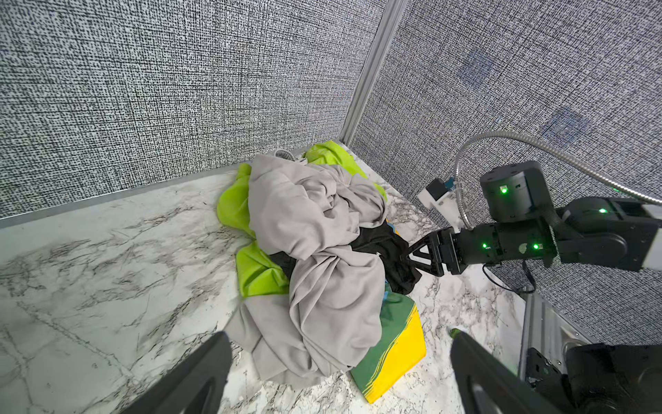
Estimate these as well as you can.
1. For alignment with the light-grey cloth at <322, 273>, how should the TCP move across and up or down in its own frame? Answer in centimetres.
Left by 2.0 centimetres, down by 12.9 centimetres.
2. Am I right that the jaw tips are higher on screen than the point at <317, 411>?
Yes.
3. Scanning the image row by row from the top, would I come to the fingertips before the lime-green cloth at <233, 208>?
No.
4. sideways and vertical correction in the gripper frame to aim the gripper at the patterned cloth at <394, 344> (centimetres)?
Right by 7.9 centimetres, down by 21.0 centimetres.
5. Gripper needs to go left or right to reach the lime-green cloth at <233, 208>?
Left.
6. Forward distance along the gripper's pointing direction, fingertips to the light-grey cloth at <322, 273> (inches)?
About 7.6 inches.
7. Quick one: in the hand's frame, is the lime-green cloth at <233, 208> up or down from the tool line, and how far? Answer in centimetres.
Down by 9.7 centimetres.
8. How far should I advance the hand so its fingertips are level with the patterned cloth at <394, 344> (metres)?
About 0.148 metres.
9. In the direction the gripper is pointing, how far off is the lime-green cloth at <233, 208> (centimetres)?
About 32.3 centimetres.
